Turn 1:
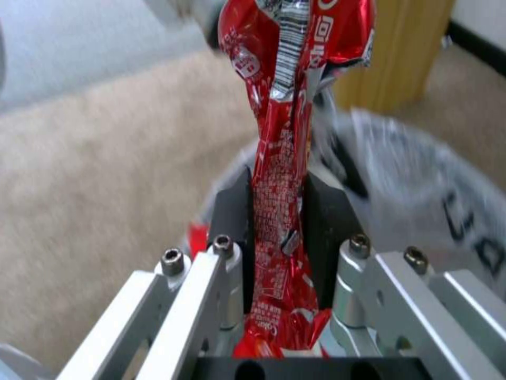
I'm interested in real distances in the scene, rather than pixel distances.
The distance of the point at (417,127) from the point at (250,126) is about 55.0cm.
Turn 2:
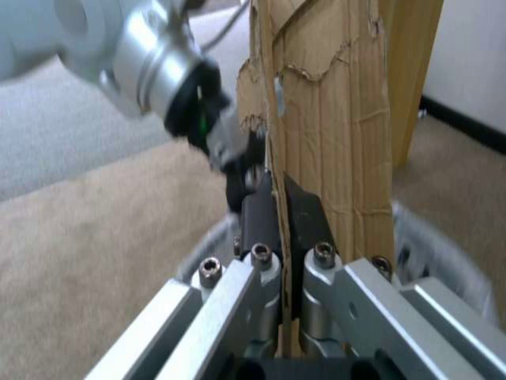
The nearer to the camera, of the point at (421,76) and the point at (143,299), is the point at (143,299).
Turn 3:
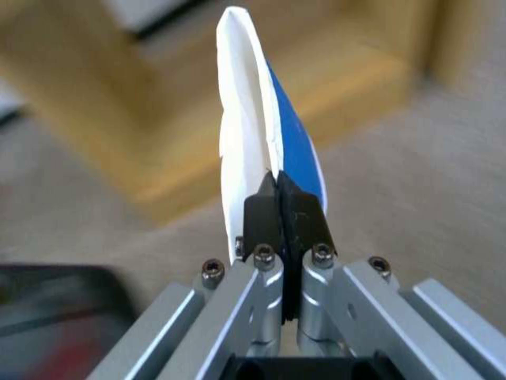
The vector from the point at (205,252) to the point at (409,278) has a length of 43.7cm.
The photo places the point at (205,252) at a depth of 61.4cm.
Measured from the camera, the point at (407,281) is 49.1cm away.
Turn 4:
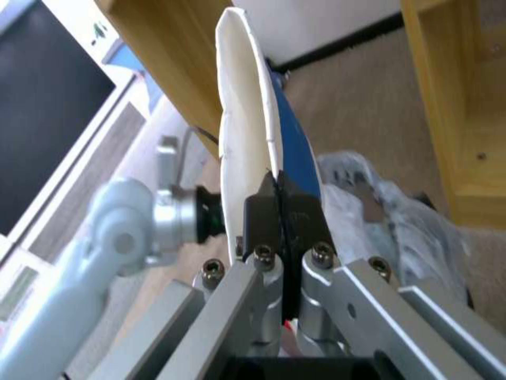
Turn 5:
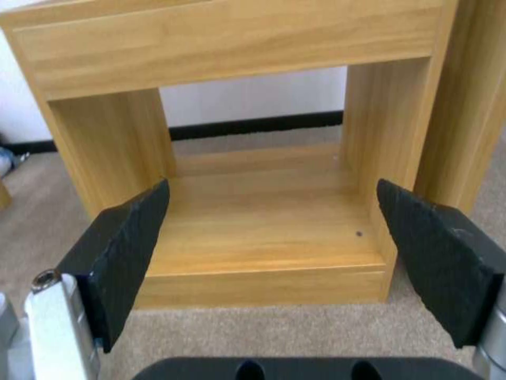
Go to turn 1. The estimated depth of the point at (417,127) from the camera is 83.0cm.
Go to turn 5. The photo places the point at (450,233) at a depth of 8.5cm.
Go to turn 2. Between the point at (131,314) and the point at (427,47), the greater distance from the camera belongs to the point at (427,47).
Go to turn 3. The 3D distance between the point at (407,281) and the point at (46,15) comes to 76.9cm.
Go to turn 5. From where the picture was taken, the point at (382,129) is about 54.6cm away.
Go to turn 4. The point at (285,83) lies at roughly 148.1cm from the camera.
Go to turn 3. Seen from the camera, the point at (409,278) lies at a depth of 49.2cm.
